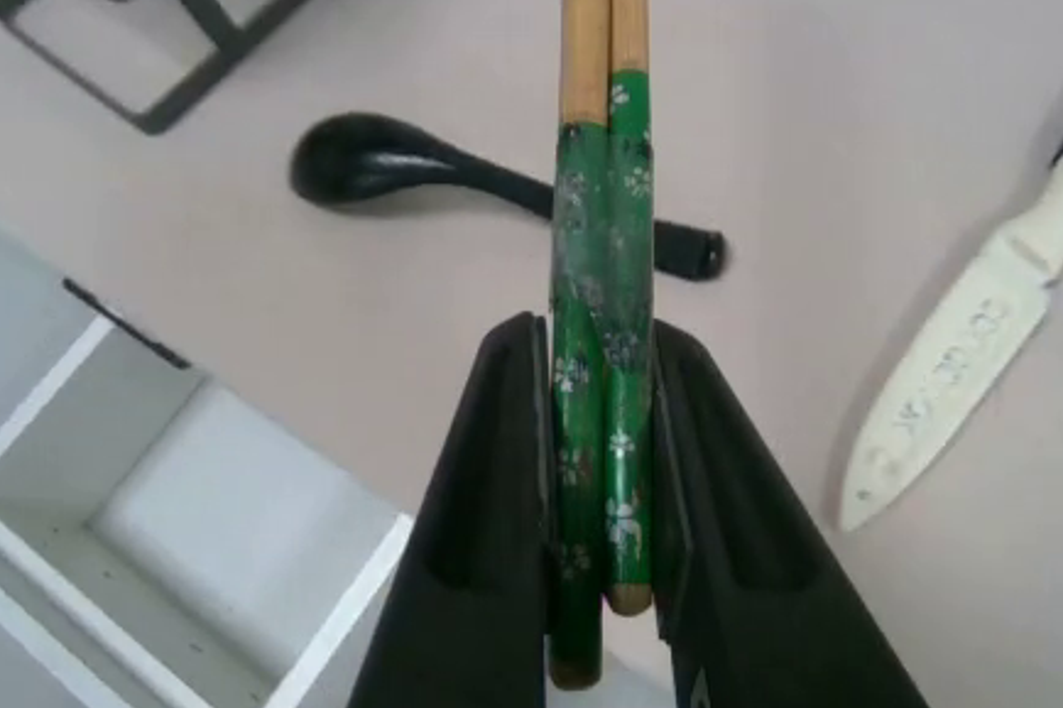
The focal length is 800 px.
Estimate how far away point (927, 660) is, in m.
0.240
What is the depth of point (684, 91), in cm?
34.1
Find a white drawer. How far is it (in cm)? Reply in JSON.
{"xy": [167, 547], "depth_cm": 70.4}
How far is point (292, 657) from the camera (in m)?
0.656
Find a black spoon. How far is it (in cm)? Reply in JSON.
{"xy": [368, 158], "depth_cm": 29.8}
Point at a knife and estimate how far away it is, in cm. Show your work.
Pixel: (983, 322)
Edge pixels: (971, 263), (1042, 316)
Span in the image = sqrt((1042 - 971)^2 + (316 - 263)^2) = 89 px
Actual span ≈ 3.0 cm
Depth = focal length * actual span / span in the image = 800 * 3.0 / 89 = 27.0 cm
